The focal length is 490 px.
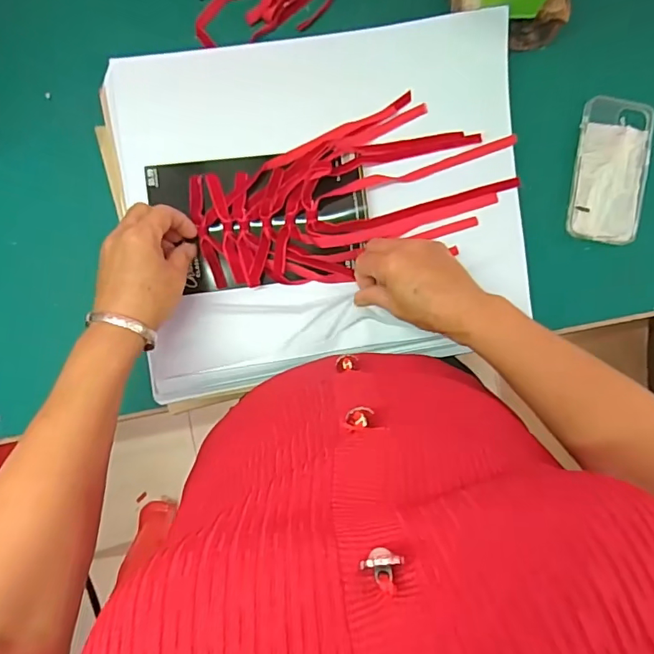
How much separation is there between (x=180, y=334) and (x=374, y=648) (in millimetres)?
366

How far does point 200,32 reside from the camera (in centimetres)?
48.9

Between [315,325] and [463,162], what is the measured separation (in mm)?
216

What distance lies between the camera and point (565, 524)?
0.537 feet

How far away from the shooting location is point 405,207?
0.471 m

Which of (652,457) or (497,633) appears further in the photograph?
(652,457)

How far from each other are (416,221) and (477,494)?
0.331 metres

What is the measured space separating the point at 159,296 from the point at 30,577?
199 mm

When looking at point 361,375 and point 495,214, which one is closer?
point 361,375

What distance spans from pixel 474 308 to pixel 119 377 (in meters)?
0.272

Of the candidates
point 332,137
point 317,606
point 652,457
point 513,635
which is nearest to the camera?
point 513,635

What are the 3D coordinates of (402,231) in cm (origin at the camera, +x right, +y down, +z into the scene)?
(7.4, -9.4, 47.3)

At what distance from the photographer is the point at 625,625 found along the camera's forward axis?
0.458 feet

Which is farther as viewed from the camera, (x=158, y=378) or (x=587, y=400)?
(x=158, y=378)

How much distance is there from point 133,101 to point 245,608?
0.462 meters

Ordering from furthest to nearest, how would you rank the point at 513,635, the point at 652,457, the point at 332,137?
the point at 332,137 > the point at 652,457 > the point at 513,635

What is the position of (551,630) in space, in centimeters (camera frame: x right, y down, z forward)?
(6.5, 8.7, 13.9)

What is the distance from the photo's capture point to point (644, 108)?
509mm

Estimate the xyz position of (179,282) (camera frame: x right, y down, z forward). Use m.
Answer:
(-0.123, -0.038, 0.411)

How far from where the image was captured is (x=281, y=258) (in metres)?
0.451

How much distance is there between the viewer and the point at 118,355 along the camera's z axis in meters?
0.362

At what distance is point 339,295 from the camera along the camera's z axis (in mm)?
473

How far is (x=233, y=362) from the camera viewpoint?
477 mm
